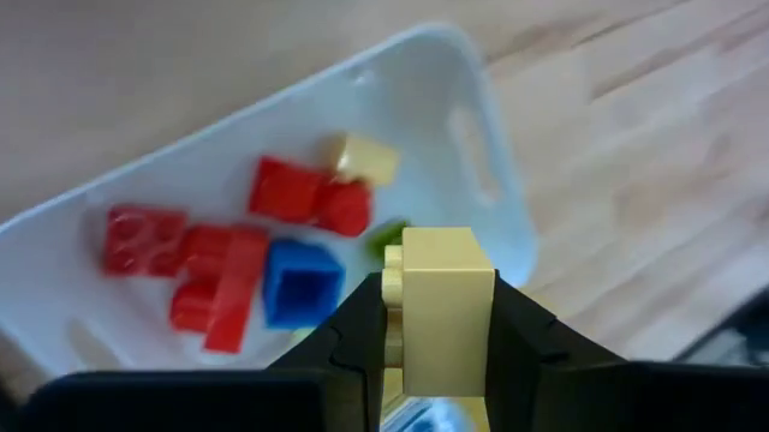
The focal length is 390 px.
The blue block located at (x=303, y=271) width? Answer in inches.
1.5 in

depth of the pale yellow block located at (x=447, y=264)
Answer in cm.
8.5 cm

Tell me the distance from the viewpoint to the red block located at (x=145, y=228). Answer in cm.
18.1 cm

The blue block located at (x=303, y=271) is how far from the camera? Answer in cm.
18.7 cm

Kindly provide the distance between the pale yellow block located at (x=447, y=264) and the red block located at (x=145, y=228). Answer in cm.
15.8 cm

